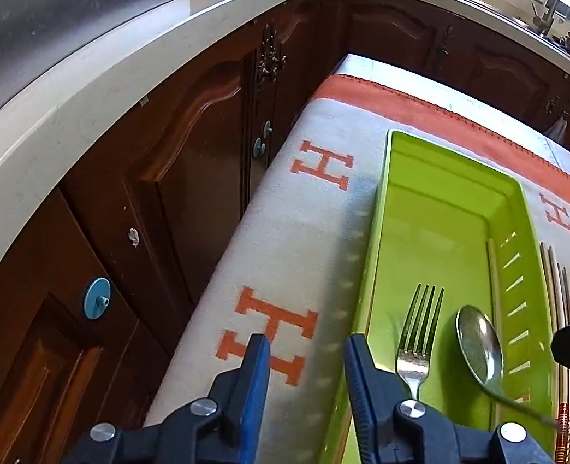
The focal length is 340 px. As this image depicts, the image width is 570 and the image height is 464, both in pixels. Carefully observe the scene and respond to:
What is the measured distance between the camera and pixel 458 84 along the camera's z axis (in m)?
0.780

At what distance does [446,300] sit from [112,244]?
263mm

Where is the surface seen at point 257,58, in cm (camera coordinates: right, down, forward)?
(-4.3, -26.4, 46.3)

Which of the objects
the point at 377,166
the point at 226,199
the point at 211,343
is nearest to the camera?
the point at 211,343

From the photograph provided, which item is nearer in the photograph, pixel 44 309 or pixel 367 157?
pixel 44 309

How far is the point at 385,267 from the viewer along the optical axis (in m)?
0.212

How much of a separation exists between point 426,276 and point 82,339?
280 millimetres

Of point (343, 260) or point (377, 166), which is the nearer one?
point (343, 260)

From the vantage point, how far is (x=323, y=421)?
15.1cm

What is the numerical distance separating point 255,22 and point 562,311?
18.53 inches

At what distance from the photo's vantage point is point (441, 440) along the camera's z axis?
6.0 cm

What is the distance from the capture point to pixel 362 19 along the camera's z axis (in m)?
0.740

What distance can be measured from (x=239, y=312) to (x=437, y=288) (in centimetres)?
13.0

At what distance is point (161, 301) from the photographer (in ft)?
1.258

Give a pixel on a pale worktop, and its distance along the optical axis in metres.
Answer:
(48, 108), 0.135 metres

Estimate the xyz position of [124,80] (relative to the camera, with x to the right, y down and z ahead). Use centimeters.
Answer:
(-10.2, -9.7, 18.0)

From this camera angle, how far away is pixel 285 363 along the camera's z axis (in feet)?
0.556

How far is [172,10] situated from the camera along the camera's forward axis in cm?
24.1
